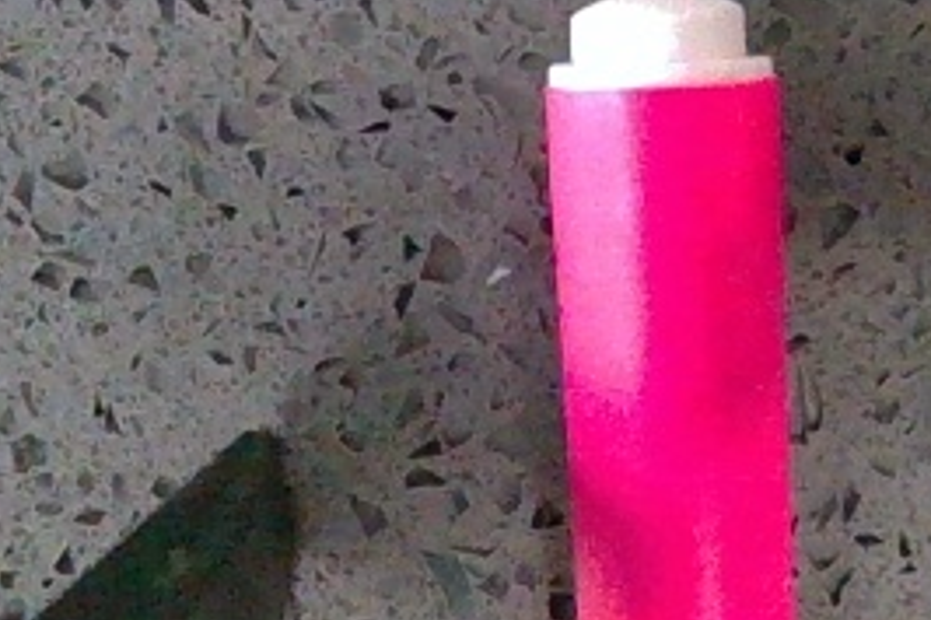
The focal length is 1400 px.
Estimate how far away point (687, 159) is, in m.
0.088
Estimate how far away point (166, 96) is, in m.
0.101
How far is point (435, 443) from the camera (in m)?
0.102
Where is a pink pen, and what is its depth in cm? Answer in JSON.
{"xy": [663, 113], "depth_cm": 8.7}
